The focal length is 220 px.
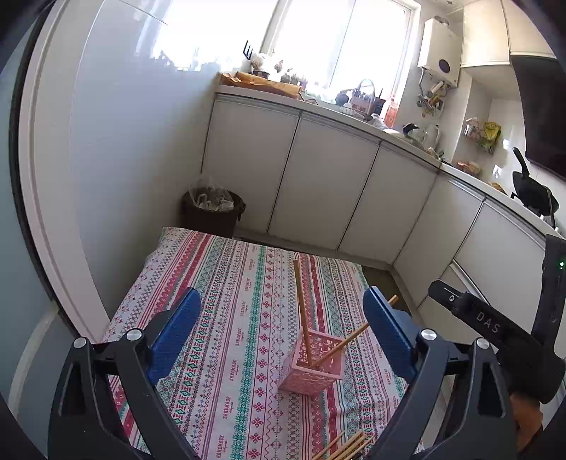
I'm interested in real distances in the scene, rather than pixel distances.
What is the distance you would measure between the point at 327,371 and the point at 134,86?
659 mm

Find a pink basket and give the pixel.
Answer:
[313, 368]

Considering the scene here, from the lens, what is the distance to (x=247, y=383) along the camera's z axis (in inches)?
11.49

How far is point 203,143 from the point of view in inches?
35.63

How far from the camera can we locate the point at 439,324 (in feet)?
2.367

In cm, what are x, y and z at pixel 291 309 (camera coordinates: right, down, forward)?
(1.8, 17.3, 46.1)

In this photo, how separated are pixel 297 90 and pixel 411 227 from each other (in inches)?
38.62

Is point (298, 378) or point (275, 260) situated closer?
point (298, 378)

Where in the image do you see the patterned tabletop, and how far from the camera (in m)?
[226, 304], 0.423 m

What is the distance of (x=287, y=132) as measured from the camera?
0.901 meters

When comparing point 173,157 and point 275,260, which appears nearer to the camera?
point 275,260

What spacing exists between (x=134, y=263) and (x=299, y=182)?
778mm

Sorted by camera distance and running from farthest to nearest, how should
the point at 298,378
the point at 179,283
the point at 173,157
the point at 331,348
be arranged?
1. the point at 173,157
2. the point at 179,283
3. the point at 331,348
4. the point at 298,378

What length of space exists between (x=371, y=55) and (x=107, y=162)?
1.800 meters

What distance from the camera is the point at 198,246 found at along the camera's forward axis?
549 mm

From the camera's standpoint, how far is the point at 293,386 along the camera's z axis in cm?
28.1

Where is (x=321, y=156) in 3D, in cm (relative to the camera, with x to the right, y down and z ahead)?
(17.7, -34.3, 94.8)

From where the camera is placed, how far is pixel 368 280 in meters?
1.150

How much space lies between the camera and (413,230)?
1097mm
